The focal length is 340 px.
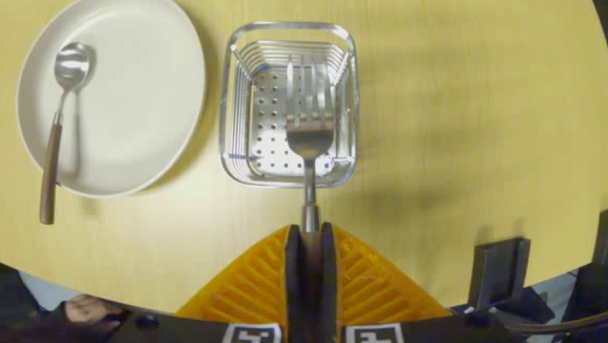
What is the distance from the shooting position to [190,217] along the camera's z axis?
0.953 feet

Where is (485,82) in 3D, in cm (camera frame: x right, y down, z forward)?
(17.7, -9.1, 29.2)

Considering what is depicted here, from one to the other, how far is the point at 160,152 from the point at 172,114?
1.58 inches

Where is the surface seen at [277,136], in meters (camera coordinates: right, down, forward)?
(-0.021, -0.031, 0.270)

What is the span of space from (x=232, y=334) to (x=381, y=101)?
0.853 ft

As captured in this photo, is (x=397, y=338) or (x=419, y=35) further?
(x=419, y=35)

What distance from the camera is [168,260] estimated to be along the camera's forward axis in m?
0.290

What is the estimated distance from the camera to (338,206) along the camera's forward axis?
0.291 meters

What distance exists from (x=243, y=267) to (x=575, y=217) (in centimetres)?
35.8

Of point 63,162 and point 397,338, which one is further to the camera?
point 63,162

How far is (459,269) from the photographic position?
29.0 centimetres

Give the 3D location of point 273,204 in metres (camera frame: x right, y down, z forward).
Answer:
(-0.026, 0.032, 0.291)

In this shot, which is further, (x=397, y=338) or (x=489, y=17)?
(x=489, y=17)

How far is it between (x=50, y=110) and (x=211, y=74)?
18.8 centimetres

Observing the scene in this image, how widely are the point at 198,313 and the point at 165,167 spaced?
19.4 centimetres

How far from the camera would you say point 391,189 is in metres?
0.291

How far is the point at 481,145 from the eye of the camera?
0.292 meters

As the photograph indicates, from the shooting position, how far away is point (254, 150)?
269mm

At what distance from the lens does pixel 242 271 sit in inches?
4.61

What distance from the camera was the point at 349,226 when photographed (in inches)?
11.46

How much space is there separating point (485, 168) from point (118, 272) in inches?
14.32
